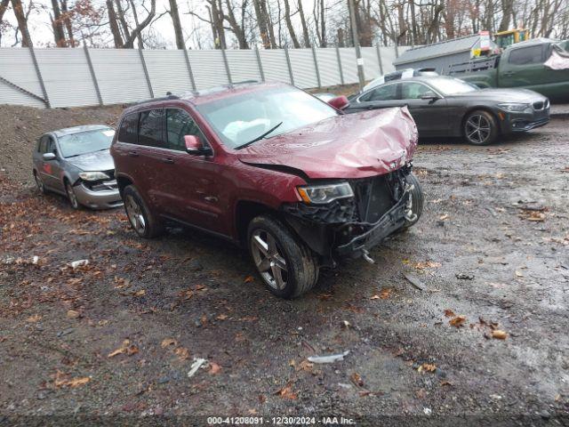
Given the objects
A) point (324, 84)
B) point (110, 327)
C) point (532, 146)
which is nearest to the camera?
point (110, 327)

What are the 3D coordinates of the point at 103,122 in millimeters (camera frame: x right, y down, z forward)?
(-7269, -3661, 17016)

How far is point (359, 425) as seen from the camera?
2.48m

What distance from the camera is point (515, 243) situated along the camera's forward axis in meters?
4.45

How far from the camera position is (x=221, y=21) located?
33.2 meters

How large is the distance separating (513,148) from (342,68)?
24791mm

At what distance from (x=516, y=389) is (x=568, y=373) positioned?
365 millimetres

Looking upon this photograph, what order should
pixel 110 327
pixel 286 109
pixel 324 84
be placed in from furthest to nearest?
1. pixel 324 84
2. pixel 286 109
3. pixel 110 327

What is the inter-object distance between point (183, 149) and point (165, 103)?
2.48 feet

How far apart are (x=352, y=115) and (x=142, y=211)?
3.24 m

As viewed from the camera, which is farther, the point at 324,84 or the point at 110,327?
the point at 324,84

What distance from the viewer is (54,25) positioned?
82.4 ft

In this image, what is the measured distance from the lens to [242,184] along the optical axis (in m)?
3.85

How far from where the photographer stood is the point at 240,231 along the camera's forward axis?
4254 millimetres

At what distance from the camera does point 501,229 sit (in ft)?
15.9

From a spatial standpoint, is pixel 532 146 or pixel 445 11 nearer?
pixel 532 146

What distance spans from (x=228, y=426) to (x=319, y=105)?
376 centimetres

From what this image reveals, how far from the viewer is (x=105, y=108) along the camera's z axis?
1880 cm

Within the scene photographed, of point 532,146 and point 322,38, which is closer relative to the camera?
point 532,146

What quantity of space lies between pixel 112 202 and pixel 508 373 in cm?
769

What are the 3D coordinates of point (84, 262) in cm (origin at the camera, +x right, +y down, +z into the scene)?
(-271, 67, 576)

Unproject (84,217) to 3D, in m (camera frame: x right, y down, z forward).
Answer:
(-3.92, 0.08, 8.28)

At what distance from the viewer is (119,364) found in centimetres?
340
